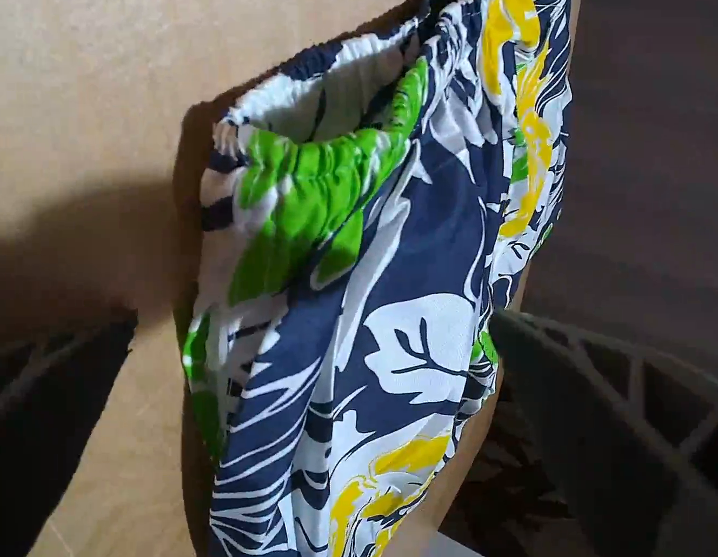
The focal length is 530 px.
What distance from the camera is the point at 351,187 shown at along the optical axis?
11.8 cm

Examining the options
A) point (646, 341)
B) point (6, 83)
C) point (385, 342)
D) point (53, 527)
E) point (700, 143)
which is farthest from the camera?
point (646, 341)

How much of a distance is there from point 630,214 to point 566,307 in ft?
1.098

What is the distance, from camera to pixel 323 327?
0.143 meters

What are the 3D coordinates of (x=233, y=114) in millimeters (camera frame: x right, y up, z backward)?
(-27, 35, -111)

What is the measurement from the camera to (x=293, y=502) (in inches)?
7.59

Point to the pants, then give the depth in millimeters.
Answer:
[381, 240], 167 millimeters

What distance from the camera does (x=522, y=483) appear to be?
1.464 metres

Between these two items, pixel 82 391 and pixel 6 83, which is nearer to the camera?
pixel 6 83

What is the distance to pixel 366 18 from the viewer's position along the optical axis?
6.25 inches

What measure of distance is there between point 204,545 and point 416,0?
219 millimetres

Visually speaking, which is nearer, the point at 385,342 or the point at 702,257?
the point at 385,342

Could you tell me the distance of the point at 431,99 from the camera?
157mm

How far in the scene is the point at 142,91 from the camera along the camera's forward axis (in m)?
0.099

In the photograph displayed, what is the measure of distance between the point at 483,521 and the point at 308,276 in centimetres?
153.2

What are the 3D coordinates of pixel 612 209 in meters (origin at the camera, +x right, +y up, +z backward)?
(0.574, 0.142, -1.178)

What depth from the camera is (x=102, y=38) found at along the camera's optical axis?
8.7 centimetres

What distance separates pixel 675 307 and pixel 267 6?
136.9 centimetres
